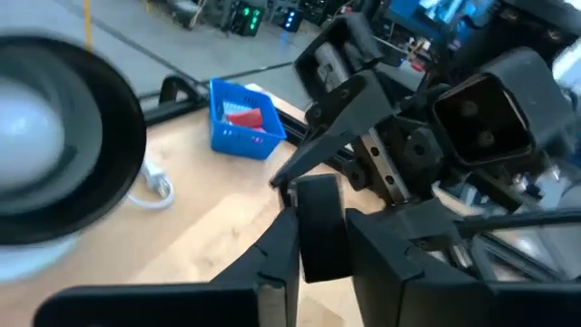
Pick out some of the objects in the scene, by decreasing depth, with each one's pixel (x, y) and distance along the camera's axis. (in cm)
- black computer tower: [247, 19]; 436.2 cm
- red object: [252, 118]; 46.4 cm
- blue plastic basket: [225, 138]; 43.1 cm
- black round lamp: [73, 135]; 18.1 cm

